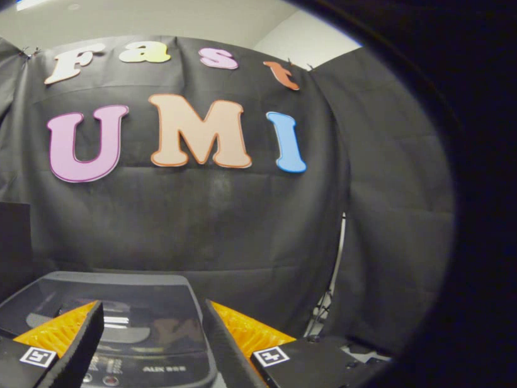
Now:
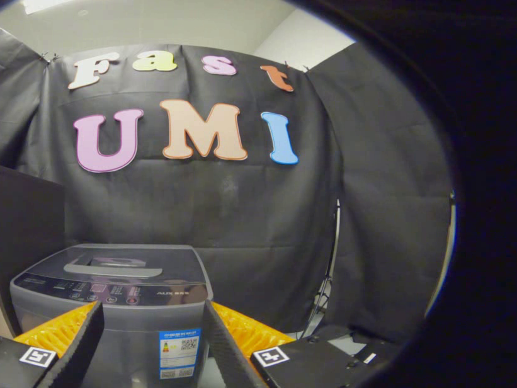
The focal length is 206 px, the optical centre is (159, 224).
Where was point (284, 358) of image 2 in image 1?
on the gripper
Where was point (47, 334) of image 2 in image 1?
on the gripper
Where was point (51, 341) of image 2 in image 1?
on the gripper
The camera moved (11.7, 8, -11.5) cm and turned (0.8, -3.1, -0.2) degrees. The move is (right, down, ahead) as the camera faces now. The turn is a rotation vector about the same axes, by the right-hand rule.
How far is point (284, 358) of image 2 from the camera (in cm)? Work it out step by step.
Same point in image 1: it moves with the camera, so can't triangulate
Estimated depth ≈ 5.6 cm
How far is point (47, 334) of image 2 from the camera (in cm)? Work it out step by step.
Same point in image 1: it moves with the camera, so can't triangulate
Estimated depth ≈ 8.7 cm
